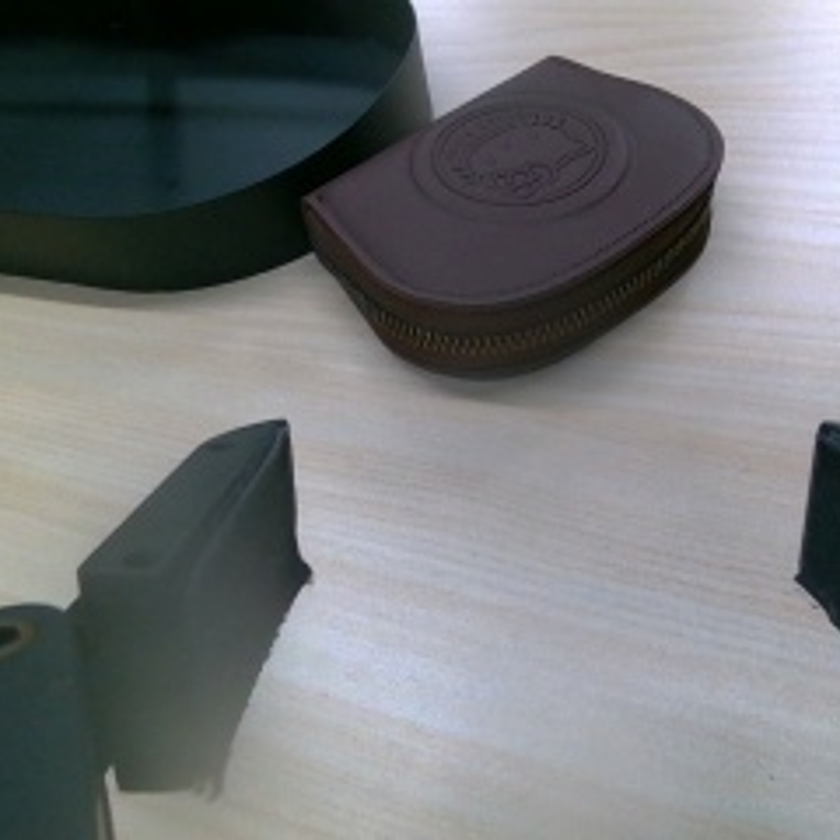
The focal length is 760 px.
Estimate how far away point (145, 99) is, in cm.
30.2
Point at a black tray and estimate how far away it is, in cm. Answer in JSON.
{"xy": [78, 141], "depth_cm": 29.0}
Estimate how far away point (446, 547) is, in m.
0.169
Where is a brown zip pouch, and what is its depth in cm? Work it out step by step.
Position in the image: (516, 225)
Opposite edges: (365, 316), (709, 119)
Apparent size = √((709 - 365)² + (316 - 119)²) = 396 px
True size ≈ 10.8 cm
Distance = focal length · true size / apparent size = 760 · 10.8 / 396 = 20.7 cm
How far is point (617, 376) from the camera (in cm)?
19.2
